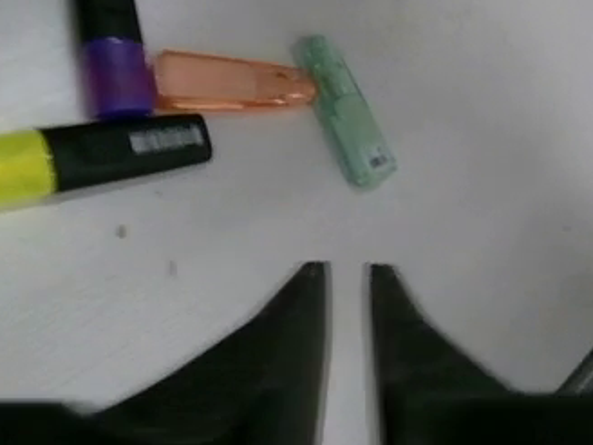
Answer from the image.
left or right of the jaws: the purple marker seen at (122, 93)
left

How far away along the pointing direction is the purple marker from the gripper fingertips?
The purple marker: 0.142 metres.

